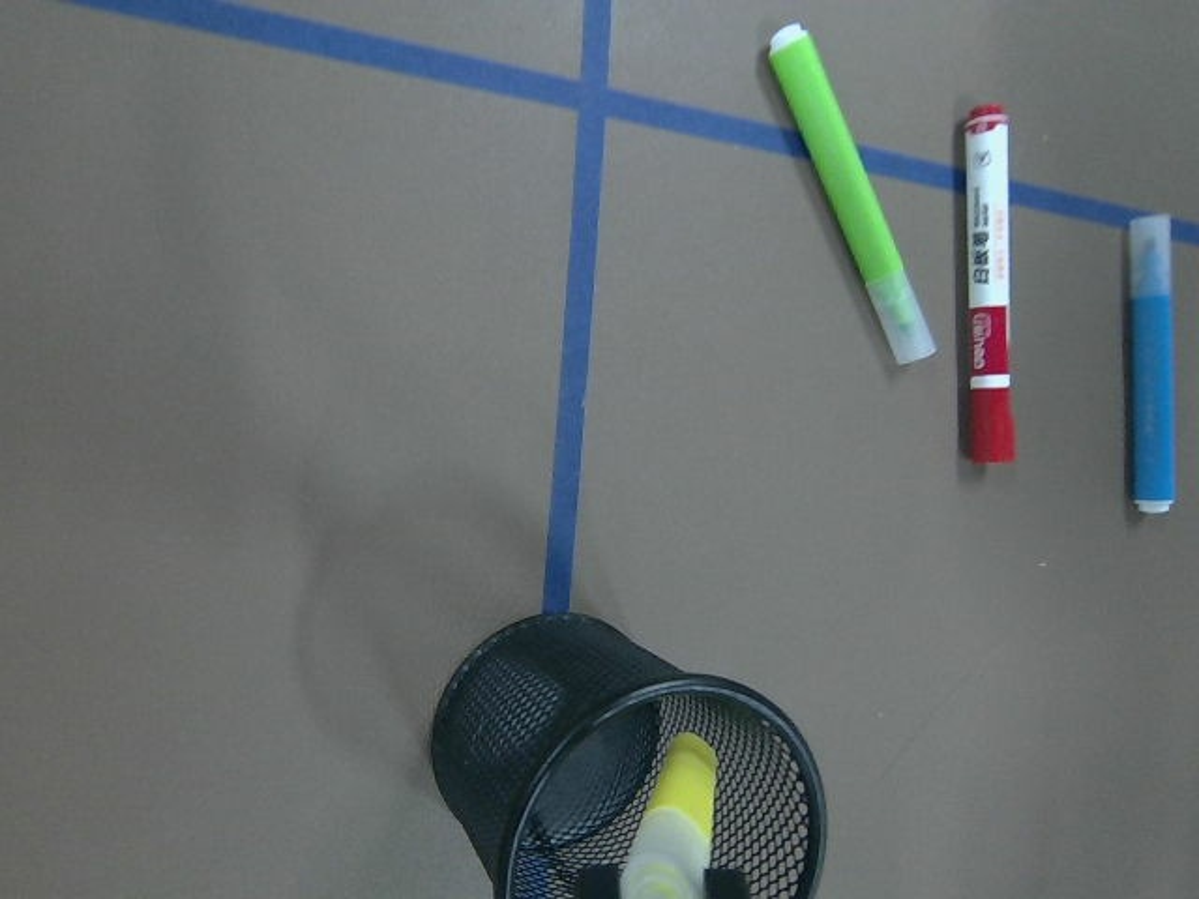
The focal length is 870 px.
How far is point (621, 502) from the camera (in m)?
0.309
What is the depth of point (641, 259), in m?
0.309
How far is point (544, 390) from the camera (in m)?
0.297
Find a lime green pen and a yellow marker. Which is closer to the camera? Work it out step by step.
Lime green pen: pixel (797, 64), depth ≈ 31.6 cm
Yellow marker: pixel (671, 843), depth ≈ 15.8 cm
Depths: 15.8 < 31.6
Closer to the camera: yellow marker
